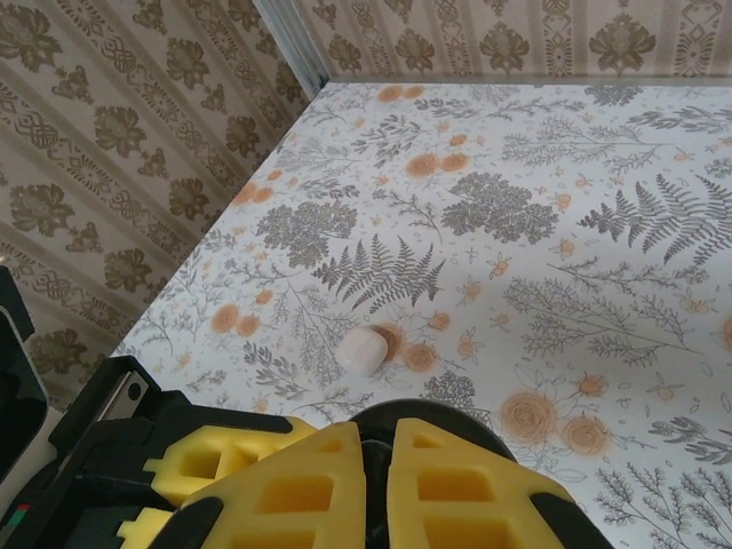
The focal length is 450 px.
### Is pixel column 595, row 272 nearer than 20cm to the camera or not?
No

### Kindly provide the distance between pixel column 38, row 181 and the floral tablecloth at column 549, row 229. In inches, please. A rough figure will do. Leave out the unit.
23

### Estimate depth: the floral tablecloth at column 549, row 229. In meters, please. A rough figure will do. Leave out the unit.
0.43

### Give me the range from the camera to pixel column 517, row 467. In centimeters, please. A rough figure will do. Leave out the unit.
7

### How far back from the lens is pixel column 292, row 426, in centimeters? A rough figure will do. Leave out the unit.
13

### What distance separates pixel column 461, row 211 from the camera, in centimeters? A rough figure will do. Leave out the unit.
49

